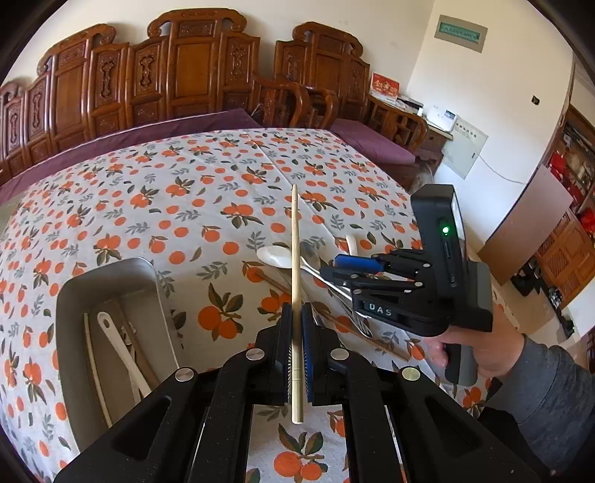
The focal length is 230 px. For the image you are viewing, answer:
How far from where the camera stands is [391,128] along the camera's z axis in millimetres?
1181

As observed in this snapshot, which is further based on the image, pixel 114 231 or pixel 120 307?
pixel 114 231

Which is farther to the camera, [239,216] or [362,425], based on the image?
[239,216]

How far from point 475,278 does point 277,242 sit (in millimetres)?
236

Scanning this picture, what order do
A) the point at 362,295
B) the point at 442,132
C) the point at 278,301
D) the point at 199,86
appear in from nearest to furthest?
the point at 362,295 < the point at 278,301 < the point at 199,86 < the point at 442,132

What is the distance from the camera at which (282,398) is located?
6.5cm

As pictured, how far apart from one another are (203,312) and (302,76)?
54.19 inches

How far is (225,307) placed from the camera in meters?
0.226

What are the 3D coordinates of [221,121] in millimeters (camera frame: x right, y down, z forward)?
(-337, -587, 862)

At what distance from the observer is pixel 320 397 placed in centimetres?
6.5

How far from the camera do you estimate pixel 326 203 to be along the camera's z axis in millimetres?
385

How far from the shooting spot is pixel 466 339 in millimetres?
136

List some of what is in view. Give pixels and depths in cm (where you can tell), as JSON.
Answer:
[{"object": "orange-print cloth", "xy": [193, 208], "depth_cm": 31.4}, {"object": "metal tray", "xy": [71, 327]}, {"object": "white spoon", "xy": [123, 353], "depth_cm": 15.4}, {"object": "pale chopstick", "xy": [295, 268]}]

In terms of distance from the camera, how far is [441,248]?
133mm

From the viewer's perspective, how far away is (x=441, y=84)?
1.158 m

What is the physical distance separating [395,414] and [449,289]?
0.117 m

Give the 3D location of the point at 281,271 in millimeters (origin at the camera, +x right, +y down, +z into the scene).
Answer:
(-19, 22, 272)

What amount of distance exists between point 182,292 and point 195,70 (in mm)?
1157
